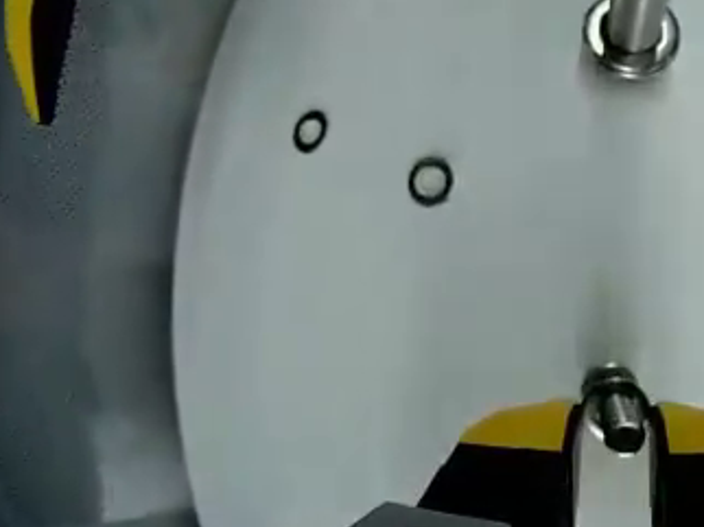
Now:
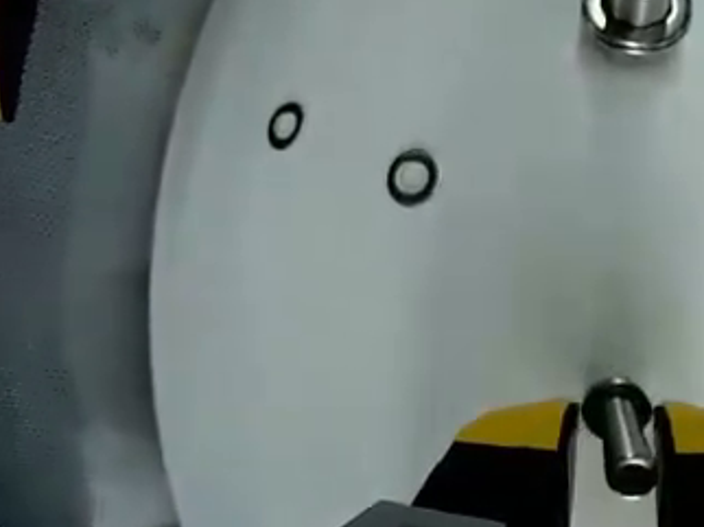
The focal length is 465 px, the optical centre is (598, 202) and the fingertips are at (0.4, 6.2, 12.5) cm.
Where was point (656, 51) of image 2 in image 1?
[648, 75]
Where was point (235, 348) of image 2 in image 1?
[257, 339]
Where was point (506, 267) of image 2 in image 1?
[512, 265]
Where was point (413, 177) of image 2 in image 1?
[431, 181]
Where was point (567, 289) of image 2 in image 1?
[567, 286]
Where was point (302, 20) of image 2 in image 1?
[323, 34]
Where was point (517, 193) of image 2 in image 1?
[523, 198]
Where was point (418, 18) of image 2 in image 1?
[433, 36]
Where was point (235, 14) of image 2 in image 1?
[255, 23]
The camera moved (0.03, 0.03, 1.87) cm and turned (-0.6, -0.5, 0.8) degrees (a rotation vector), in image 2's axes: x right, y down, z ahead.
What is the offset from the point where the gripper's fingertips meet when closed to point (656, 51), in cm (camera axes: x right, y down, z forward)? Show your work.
Same point in image 1: (648, 75)
Lens distortion: too large to triangulate
Depth ≈ 14.2 cm
Right of the camera ≈ 1.9 cm
Down from the camera ≈ -4.8 cm
From the fingertips = (right, down, depth) − fingertips = (1.9, -4.8, 14.2) − (0.4, 6.2, 12.5) = (1.5, -11.0, 1.7) cm
If I closed now, would that point be between the fingertips? no
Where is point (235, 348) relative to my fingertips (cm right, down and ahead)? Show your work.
Same point in image 1: (257, 339)
Lens distortion: too large to triangulate
Depth ≈ 13.1 cm
Right of the camera ≈ -13.9 cm
Down from the camera ≈ 5.6 cm
From the fingertips = (right, down, depth) − fingertips = (-13.9, 5.6, 13.1) − (0.4, 6.2, 12.5) = (-14.3, -0.6, 0.6) cm
If I closed now, would that point be between the fingertips? no
